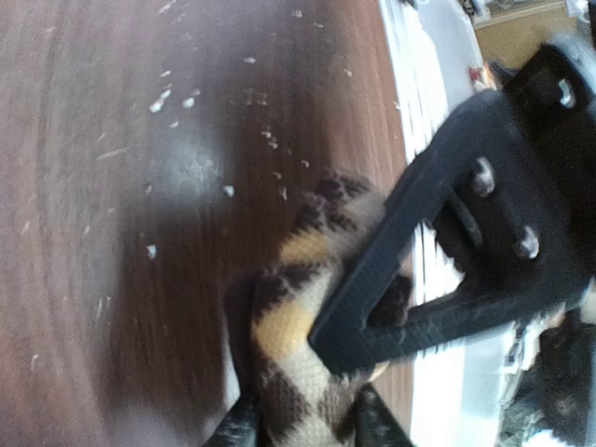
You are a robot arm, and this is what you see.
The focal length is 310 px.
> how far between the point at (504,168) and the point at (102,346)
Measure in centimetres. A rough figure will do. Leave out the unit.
13
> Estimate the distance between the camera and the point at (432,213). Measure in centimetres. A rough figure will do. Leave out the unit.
8
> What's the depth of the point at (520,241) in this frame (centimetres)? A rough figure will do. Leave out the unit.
7
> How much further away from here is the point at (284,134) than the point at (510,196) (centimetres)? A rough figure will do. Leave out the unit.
8
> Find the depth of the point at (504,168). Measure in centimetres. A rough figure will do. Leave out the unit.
7
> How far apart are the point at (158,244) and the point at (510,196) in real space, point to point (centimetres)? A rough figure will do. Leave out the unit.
11
